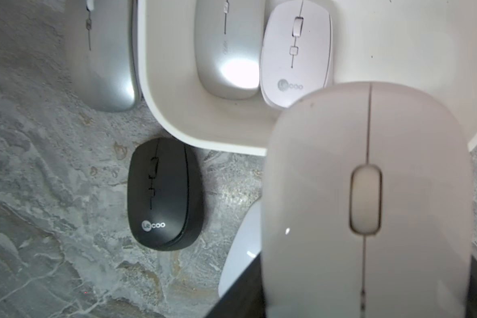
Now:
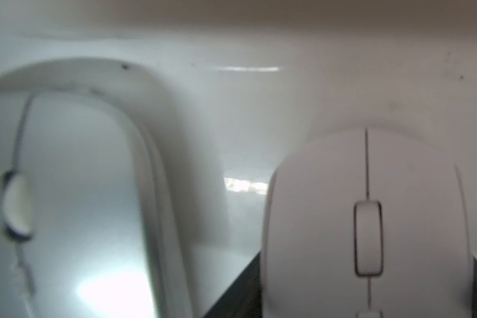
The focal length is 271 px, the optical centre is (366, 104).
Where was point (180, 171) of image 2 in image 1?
[269, 4]
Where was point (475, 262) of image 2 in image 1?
on the gripper
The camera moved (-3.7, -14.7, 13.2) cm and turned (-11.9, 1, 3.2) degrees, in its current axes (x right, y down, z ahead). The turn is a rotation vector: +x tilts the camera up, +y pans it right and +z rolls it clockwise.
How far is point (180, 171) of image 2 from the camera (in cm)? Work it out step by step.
Same point in image 1: (269, 4)
Lens distortion: small, but non-square pixels can throw off triangulation
Estimated depth ≈ 8.8 cm
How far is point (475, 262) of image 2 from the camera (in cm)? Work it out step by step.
Same point in image 1: it moves with the camera, so can't triangulate
Estimated depth ≈ 8.0 cm
